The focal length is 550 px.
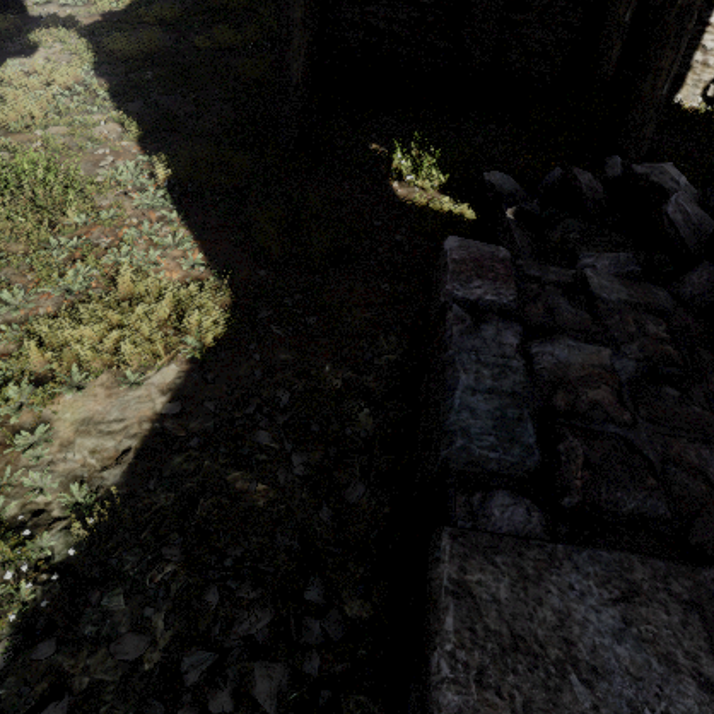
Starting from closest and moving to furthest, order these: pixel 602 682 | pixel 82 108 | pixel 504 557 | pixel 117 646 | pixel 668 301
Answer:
pixel 602 682
pixel 504 557
pixel 117 646
pixel 668 301
pixel 82 108

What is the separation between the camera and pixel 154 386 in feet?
14.6

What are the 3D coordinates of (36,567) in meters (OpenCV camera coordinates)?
(-1.79, 1.20, 3.48)

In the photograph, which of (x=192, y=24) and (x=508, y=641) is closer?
(x=508, y=641)

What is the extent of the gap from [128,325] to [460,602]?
12.0 ft

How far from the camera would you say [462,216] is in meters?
5.92

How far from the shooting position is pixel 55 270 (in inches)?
214

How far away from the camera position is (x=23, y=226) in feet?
19.0

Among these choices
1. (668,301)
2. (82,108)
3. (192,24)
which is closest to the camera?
(668,301)

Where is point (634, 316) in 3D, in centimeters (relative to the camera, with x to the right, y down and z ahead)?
(213, -31, 390)

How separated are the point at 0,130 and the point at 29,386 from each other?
494 centimetres

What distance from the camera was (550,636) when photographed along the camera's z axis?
6.66 ft

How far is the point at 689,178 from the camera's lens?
6.84 m

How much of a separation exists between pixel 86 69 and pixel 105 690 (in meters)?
9.05

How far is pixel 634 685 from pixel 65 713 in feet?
8.77

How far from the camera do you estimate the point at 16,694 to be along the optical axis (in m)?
3.03

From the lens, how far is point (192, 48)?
9.73 metres

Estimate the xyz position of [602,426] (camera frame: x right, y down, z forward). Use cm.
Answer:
(141, 39, 296)

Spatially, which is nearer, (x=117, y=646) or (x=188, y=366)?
(x=117, y=646)

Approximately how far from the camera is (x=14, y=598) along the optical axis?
3.36 m

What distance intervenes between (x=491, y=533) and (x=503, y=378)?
967mm

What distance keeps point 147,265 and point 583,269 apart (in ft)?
13.1

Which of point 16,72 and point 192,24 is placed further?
point 192,24
